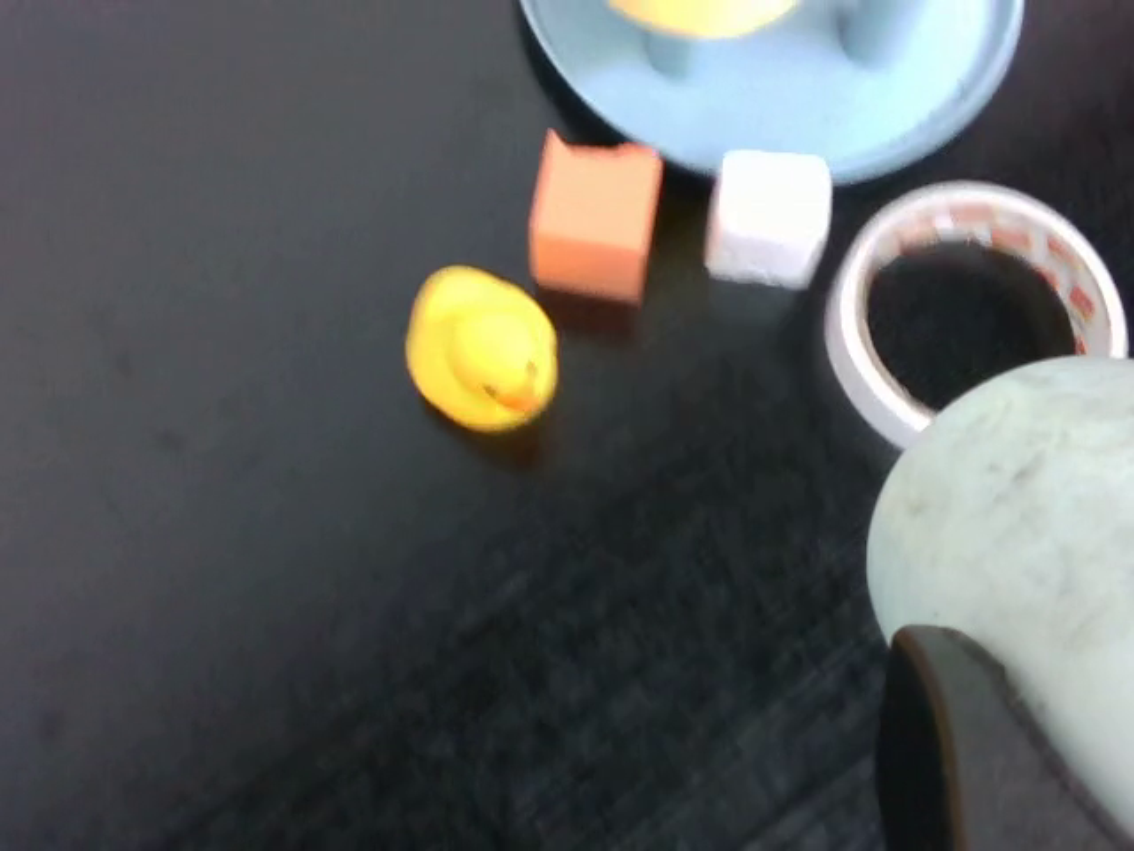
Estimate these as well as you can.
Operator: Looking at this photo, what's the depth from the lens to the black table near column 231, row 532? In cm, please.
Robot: I'd estimate 33 cm.
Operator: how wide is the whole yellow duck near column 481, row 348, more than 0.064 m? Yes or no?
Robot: No.
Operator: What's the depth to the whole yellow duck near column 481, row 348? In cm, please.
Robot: Roughly 32 cm.
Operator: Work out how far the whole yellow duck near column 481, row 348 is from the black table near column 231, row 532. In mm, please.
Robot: Straight line: 96 mm.
